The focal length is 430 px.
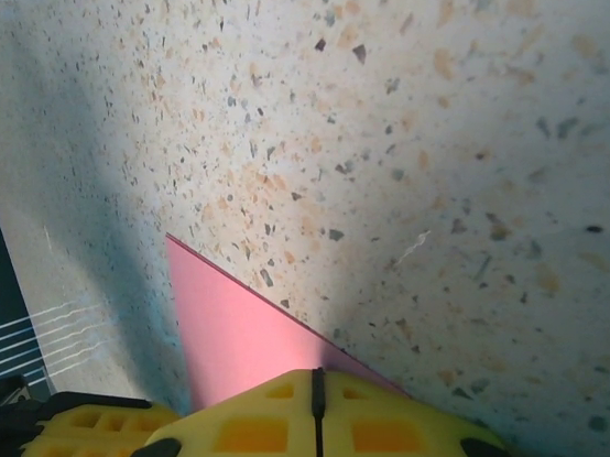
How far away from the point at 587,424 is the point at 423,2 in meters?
0.057

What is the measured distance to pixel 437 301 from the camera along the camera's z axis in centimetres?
6.6

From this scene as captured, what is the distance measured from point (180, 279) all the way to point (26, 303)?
589 mm

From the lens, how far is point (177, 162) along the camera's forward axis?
0.120 metres

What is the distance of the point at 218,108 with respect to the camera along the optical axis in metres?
0.097

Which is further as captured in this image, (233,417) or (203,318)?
(203,318)

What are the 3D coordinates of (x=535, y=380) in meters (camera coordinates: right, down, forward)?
(0.031, 0.020, 0.057)

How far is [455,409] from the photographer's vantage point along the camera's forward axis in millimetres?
69

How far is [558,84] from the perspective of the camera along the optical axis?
0.045m

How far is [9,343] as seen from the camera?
0.655m

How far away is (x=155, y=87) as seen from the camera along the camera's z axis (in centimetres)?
11.8

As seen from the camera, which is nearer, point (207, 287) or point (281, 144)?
point (281, 144)

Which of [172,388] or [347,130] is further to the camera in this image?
[172,388]

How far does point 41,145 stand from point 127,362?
0.134 meters

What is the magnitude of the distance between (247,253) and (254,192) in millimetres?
17

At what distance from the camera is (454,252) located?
0.200 ft

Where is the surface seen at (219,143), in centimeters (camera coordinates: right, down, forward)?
(-2.0, -2.0, 10.1)

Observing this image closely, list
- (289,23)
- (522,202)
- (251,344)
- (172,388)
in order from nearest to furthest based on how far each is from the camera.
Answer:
1. (522,202)
2. (289,23)
3. (251,344)
4. (172,388)

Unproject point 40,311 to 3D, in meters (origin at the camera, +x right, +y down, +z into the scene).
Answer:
(-0.303, 0.095, 0.493)

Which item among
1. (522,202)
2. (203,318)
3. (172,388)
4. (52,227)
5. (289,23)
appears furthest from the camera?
(52,227)

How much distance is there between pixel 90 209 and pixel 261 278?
0.453 feet

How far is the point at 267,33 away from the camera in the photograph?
0.257ft

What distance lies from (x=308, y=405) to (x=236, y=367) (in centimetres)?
6.1
